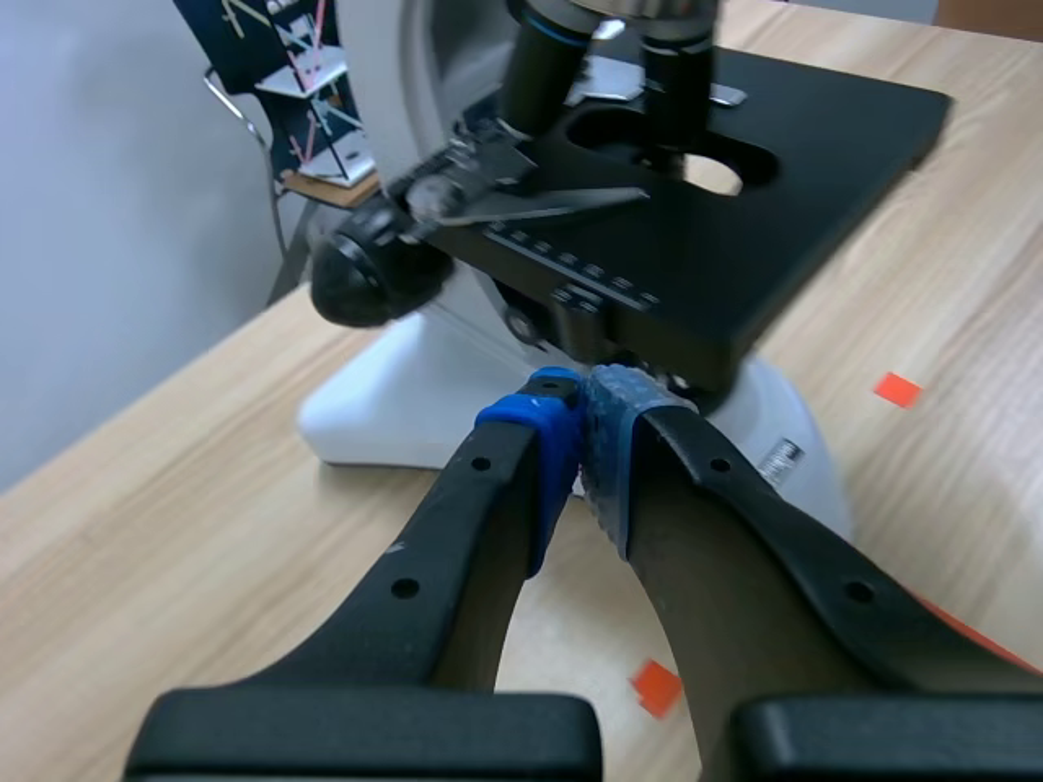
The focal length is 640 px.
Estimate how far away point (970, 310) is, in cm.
38.5
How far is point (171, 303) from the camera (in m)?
1.297
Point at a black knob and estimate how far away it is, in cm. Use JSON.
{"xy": [370, 277], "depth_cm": 27.8}
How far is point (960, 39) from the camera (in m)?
0.577
